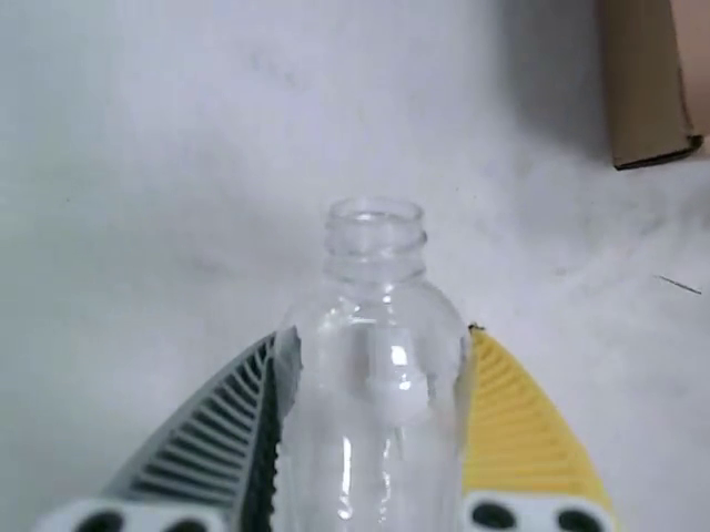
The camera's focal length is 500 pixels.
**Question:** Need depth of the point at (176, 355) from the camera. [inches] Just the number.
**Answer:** 8.3

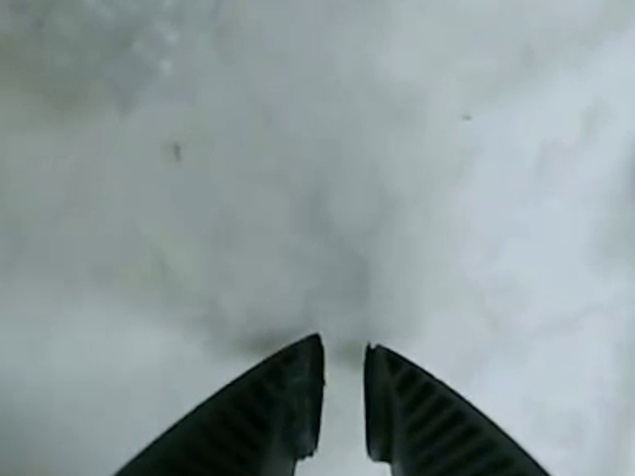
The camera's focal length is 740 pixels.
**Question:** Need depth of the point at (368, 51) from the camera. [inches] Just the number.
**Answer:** 4.5

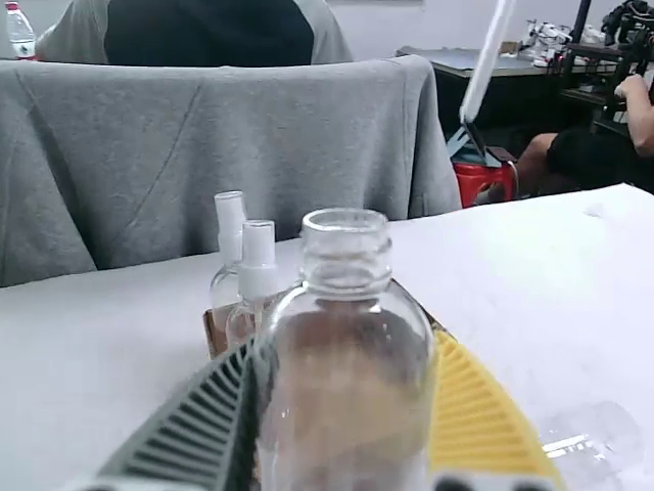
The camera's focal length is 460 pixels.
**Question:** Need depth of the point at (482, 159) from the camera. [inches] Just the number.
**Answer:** 56.7

